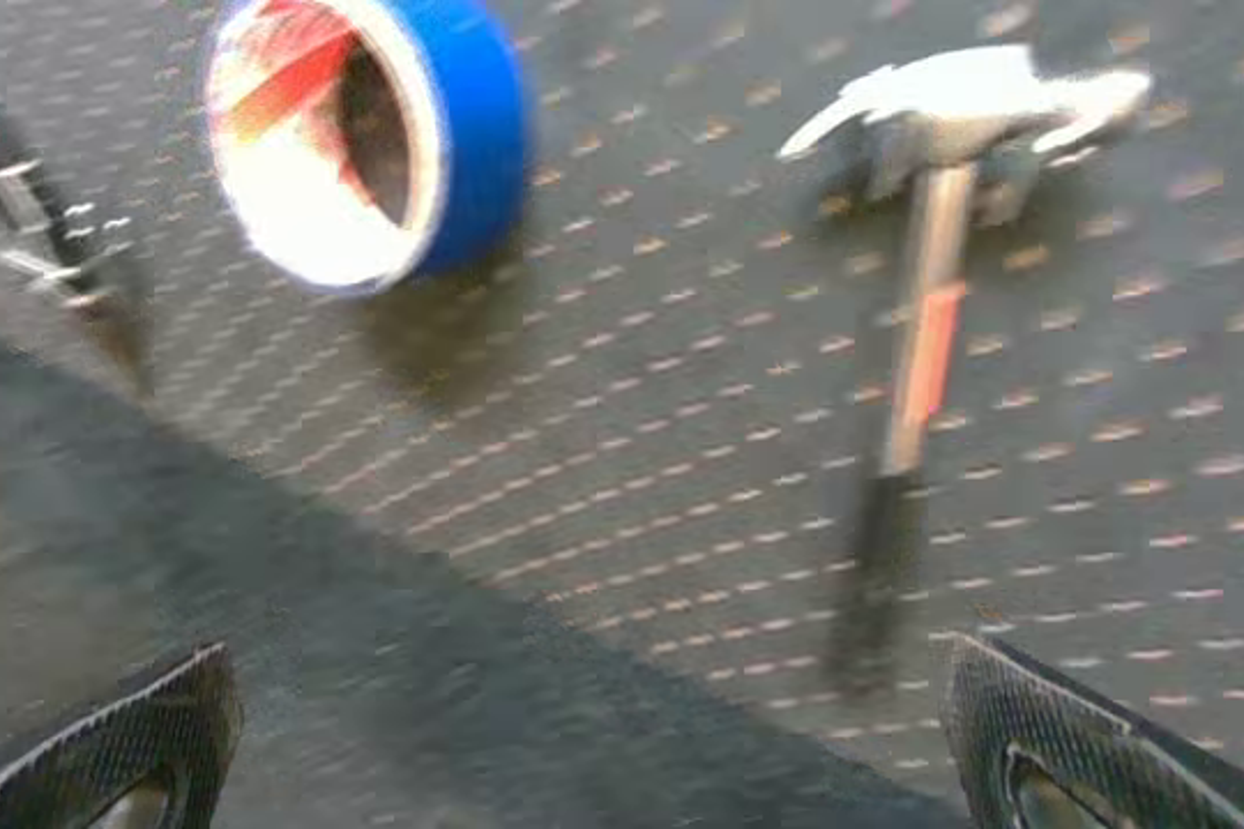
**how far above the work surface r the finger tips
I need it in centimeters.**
20.1 centimeters

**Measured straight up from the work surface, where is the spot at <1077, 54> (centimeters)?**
25.8 centimeters

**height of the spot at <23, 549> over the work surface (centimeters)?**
0.0 centimeters

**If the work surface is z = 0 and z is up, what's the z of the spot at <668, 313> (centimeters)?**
16.9 centimeters

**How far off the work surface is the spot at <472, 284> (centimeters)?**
15.6 centimeters

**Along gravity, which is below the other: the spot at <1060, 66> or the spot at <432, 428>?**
the spot at <432, 428>

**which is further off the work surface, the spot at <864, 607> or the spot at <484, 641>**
the spot at <864, 607>

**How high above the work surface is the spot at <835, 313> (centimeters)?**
18.5 centimeters

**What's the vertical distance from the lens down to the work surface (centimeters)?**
28.5 centimeters

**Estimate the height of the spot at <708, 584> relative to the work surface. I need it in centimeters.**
6.6 centimeters

